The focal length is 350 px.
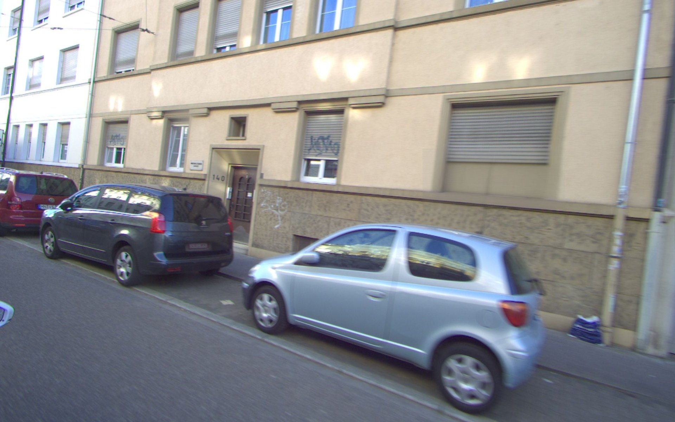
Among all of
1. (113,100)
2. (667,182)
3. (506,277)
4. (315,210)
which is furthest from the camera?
(113,100)

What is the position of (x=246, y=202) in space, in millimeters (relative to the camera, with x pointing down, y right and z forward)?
(-523, -2761, 10401)

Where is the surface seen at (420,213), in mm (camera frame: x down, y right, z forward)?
(-134, 1637, 6956)

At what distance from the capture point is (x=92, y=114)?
564 inches

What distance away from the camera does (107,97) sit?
13772mm

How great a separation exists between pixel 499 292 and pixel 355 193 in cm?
499

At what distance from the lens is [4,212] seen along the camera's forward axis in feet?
27.0

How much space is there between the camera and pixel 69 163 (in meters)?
15.2

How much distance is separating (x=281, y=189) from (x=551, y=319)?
6.36 metres

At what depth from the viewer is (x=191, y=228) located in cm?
569

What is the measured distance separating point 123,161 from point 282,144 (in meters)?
7.57

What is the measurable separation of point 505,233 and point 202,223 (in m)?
5.30

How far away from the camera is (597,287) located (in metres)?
5.46

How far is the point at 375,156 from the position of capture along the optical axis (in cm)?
759

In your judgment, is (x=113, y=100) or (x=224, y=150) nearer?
(x=224, y=150)

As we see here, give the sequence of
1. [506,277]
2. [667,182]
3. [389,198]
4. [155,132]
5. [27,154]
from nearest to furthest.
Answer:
[506,277], [667,182], [389,198], [155,132], [27,154]

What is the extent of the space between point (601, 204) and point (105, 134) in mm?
16240

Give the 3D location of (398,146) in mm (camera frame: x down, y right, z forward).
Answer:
(-1505, 1248, 7322)

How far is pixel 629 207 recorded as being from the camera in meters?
5.34

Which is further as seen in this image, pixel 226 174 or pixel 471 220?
pixel 226 174

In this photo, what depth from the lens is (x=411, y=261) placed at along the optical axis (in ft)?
11.7

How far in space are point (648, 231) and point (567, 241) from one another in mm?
1021

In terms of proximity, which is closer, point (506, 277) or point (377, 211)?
point (506, 277)
